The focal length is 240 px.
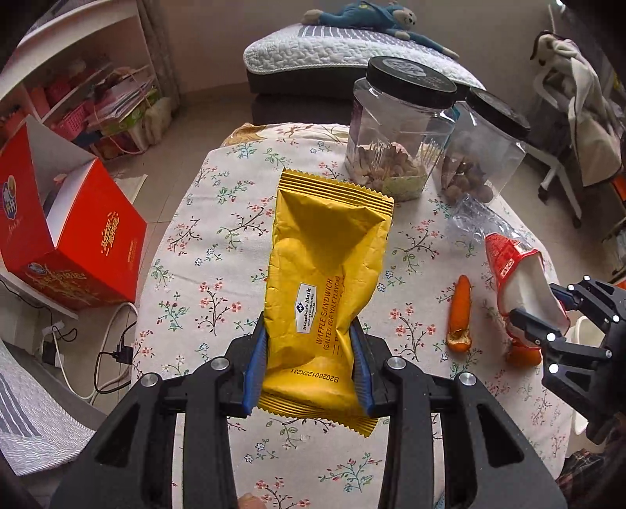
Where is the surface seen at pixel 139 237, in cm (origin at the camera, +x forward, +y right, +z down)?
(55.2, -47.1, -6.2)

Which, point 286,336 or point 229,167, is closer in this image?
point 286,336

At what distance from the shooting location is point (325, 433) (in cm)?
17.3

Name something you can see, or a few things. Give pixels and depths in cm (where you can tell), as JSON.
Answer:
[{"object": "yellow wrapper", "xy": [327, 274], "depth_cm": 11.3}, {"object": "red box", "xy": [78, 243]}]

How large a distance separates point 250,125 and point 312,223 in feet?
1.170

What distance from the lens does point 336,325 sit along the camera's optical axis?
4.08 inches

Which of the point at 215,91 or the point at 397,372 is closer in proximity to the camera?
the point at 397,372

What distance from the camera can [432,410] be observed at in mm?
63

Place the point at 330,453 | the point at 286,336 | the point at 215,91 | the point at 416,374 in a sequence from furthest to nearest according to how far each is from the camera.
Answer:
the point at 215,91, the point at 330,453, the point at 286,336, the point at 416,374

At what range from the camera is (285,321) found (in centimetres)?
10.3

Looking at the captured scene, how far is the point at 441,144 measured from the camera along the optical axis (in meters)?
0.213

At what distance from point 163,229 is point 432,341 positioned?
68.1 centimetres

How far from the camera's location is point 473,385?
59 millimetres

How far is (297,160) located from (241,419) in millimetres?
315

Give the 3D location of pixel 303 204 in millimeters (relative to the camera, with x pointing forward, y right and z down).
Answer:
(112, -2, -26)

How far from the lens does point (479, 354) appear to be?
7.86 inches

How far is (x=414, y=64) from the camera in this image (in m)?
0.177

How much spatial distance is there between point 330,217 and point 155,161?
943mm
